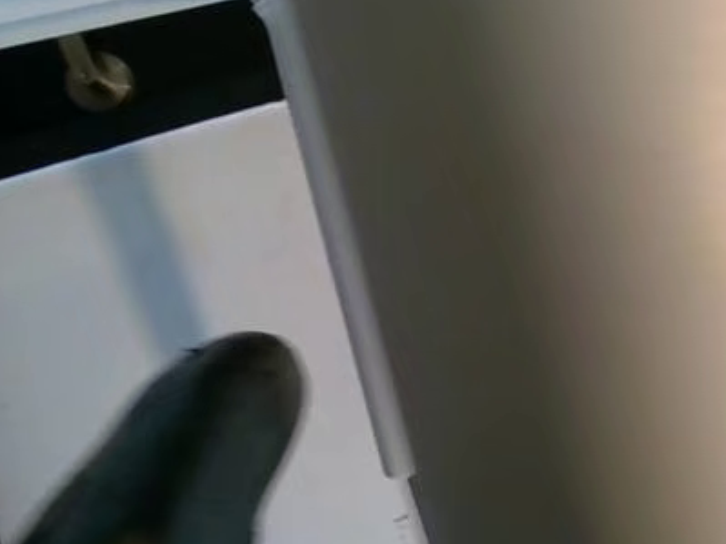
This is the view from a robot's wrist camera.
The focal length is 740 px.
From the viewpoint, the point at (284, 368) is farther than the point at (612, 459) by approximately 5 centimetres.
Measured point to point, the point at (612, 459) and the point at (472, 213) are 2 centimetres apart.
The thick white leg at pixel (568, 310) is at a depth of 5 centimetres.
